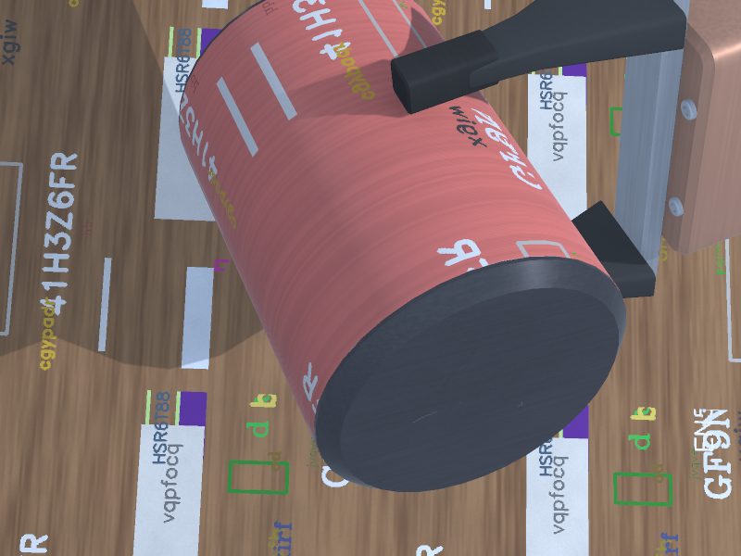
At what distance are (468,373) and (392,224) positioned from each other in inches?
1.39

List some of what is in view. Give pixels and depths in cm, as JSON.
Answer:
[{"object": "can", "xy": [394, 247], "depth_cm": 26.0}]

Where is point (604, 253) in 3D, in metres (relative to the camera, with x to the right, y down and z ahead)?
(0.064, -0.007, 0.350)

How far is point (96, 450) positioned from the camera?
2.120 feet

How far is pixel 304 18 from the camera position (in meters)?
0.31

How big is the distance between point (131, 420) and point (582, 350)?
40.9 centimetres

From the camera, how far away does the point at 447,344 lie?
0.850 feet

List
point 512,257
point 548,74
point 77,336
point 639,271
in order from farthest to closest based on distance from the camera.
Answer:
point 548,74
point 77,336
point 639,271
point 512,257

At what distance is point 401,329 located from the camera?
25.3cm

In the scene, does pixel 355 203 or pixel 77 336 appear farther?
pixel 77 336

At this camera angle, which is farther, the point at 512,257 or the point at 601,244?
the point at 601,244

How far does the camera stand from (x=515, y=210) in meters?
0.27

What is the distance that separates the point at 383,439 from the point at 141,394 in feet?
1.30

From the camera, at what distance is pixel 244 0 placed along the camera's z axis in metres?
0.70

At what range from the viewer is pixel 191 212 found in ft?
2.21

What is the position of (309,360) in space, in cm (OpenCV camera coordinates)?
(-1.3, 1.7, 26.8)

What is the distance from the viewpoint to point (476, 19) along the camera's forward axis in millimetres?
704

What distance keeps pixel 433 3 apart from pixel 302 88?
42.7cm
